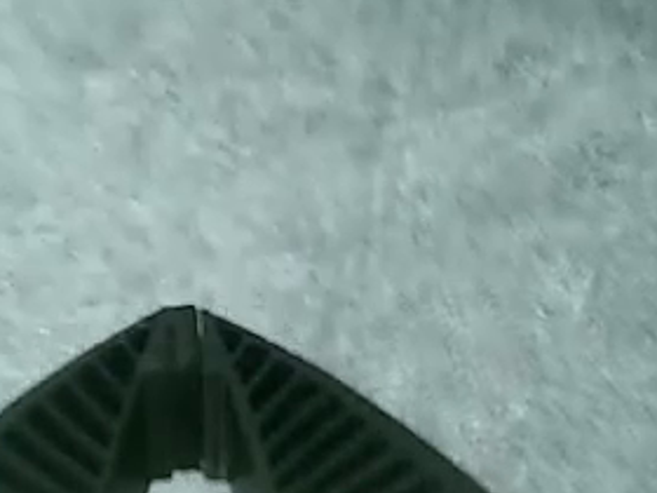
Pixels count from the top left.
> Report the depth value at the surface at (423,421).
Approx. 24.9 centimetres.
> I need to know which of the surface at (498,17) and the surface at (78,421) is farther from the camera.
The surface at (498,17).
> how far away is the surface at (346,149) from the camera in this shot
Approx. 22.8 centimetres.
> Taking depth into account, what's the distance between the surface at (482,127) and the surface at (439,19)?
Approx. 2.5 centimetres.
> Distance of the surface at (439,19) from the lens?
Approx. 21.9 centimetres.
> What's the spatial distance between the surface at (498,17) and the surface at (78,421)?
Approx. 14.2 centimetres.
